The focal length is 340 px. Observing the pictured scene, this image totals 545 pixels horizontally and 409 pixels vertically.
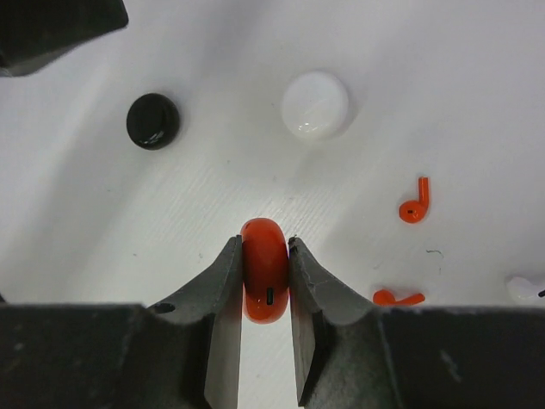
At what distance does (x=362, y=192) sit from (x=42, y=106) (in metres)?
0.339

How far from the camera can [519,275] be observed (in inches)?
8.11

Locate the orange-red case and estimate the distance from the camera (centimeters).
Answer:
(265, 287), 13.5 centimeters

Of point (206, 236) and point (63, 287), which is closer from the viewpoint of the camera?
point (206, 236)

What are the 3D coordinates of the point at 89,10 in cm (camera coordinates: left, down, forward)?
(7.0, -7.4, 12.8)

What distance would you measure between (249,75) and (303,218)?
0.125 meters

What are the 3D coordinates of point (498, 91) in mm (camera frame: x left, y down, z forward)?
(-146, -73, 215)

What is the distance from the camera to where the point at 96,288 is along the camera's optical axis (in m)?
0.313

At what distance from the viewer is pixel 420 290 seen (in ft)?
0.733

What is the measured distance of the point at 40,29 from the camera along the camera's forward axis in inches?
5.21

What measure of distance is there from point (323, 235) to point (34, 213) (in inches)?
11.91

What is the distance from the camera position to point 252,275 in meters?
0.135

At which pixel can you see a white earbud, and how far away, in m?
[526, 287], 0.199 m

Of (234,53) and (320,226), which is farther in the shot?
(234,53)

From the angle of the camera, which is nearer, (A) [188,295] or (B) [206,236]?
(A) [188,295]

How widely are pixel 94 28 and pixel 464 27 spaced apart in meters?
0.225

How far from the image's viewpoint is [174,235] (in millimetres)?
289

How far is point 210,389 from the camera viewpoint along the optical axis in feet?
0.222

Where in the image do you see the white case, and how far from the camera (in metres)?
[316,105], 0.234 metres

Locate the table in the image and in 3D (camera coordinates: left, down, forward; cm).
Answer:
(212, 196), at (5.0, -0.6, 27.9)

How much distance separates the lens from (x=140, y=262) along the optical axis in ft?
0.979
